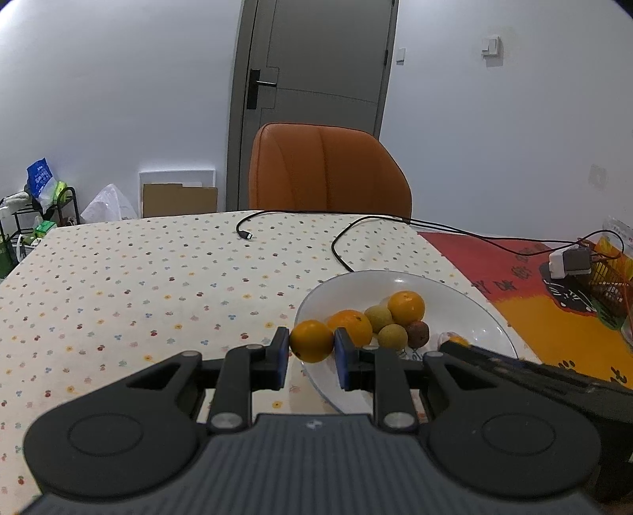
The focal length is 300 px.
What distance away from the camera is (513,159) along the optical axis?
2.524ft

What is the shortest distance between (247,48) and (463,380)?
1673mm

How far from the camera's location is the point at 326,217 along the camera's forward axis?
1.749 feet

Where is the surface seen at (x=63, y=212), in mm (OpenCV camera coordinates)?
(-1487, -313, 1257)

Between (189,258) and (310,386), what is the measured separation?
0.235 metres

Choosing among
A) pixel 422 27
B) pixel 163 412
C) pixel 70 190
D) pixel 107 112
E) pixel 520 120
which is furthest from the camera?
pixel 70 190

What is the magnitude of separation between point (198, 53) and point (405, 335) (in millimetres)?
1631

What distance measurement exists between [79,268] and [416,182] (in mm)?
1383

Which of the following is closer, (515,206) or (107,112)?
(515,206)

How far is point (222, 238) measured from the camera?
1.367 ft

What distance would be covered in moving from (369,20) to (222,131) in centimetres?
108.6

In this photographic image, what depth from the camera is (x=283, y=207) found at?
56.8 centimetres

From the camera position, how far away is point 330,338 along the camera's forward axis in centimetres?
14.0

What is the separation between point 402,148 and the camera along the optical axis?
4.662 feet

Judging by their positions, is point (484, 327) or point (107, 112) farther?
point (107, 112)

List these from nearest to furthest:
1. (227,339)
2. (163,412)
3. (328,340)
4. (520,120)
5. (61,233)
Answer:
(163,412) → (328,340) → (227,339) → (61,233) → (520,120)

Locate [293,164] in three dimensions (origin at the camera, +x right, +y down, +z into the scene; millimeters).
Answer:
(-44, -214, 607)

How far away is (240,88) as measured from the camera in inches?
51.99

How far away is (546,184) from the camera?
25.77 inches

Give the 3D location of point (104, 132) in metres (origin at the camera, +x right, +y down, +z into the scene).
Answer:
(-1.164, -0.733, 1.208)

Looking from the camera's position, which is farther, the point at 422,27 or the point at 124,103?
the point at 124,103

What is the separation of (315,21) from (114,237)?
1.555m

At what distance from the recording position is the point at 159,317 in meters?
0.259
